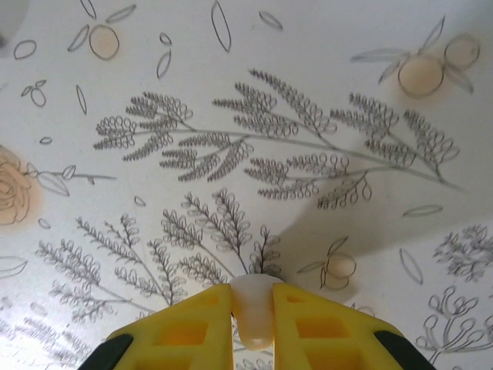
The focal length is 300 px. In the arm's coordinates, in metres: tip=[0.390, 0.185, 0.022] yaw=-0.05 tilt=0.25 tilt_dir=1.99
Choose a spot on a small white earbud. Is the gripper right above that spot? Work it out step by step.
Small white earbud: pixel (253, 324)
Going straight down, the gripper lands at: (252, 299)
Error right in the image ~ 0.001 m
Error up in the image ~ -0.005 m
Image right, in the arm's axes = (cos(yaw), sin(yaw)) = (cos(-0.05), sin(-0.05)) = (0.999, -0.050)
Image up, in the arm's axes = (-sin(yaw), cos(yaw)) = (0.050, 0.999)
Move = error right * image right + error up * image up = 0.001 * (0.999, -0.050) + (-0.005) * (0.050, 0.999) = (0.001, -0.005) m
Target = tip + move = (0.390, 0.185) + (0.001, -0.005) = (0.391, 0.180) m
Distance to move = sqrt(0.001**2 + (-0.005)**2) = 0.005 m
Lined up (within 0.02 m)? 0.005 < 0.02, so yes
